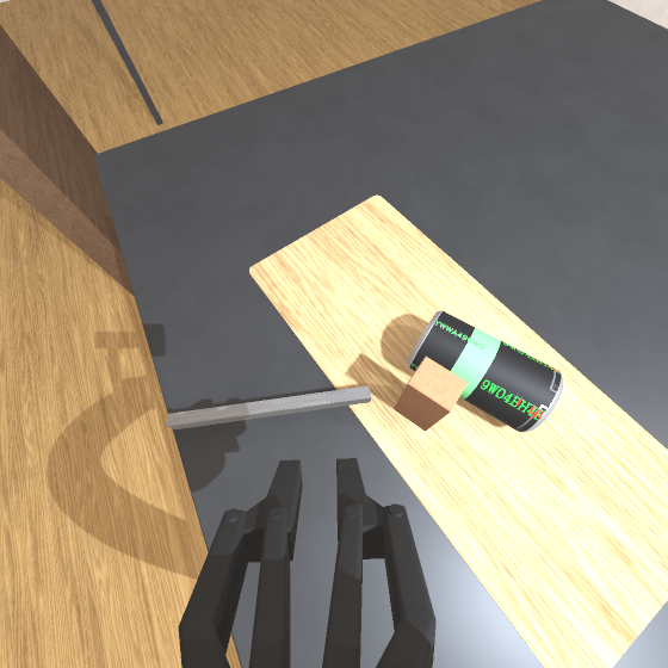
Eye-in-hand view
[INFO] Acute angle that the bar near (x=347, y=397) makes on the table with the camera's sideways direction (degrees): 7
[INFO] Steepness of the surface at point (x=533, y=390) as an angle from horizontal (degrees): 17
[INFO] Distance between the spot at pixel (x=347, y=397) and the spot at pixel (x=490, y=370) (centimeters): 13.2
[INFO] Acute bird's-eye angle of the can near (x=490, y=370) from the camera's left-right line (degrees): 34
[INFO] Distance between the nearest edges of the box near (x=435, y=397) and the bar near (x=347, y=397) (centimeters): 2.4
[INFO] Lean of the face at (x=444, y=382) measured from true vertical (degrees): 90
